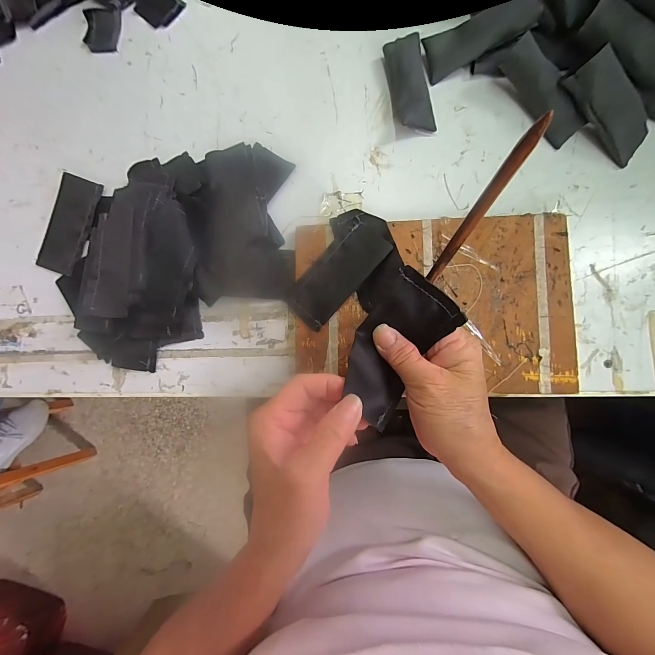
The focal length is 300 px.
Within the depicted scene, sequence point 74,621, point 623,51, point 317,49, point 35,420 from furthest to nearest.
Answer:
point 74,621, point 35,420, point 317,49, point 623,51

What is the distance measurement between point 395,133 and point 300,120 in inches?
4.38

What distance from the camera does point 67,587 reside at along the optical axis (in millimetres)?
1132

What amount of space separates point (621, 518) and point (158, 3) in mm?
1182

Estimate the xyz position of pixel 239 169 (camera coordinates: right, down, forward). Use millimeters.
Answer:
(-98, -176, 337)

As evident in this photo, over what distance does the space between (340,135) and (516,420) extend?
1.267 ft

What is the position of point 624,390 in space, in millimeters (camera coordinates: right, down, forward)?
(285, 60, 290)

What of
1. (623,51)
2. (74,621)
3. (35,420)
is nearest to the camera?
(623,51)

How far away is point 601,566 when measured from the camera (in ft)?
0.629

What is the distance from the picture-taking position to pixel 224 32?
14.71 inches

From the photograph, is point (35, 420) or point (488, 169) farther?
point (35, 420)

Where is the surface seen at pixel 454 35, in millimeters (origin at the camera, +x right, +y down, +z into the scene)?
(134, -309, 320)

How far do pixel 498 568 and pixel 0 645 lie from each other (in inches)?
63.36

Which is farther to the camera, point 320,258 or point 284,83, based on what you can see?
point 284,83

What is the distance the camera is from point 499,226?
1.001ft

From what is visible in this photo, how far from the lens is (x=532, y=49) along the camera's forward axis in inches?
11.34

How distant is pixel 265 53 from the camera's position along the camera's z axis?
363mm

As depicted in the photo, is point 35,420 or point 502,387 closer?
point 502,387

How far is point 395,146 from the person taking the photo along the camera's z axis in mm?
336

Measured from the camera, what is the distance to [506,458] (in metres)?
0.199

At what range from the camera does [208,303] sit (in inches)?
13.20

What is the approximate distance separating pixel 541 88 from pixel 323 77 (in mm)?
230

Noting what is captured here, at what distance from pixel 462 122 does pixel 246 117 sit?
24.7 cm
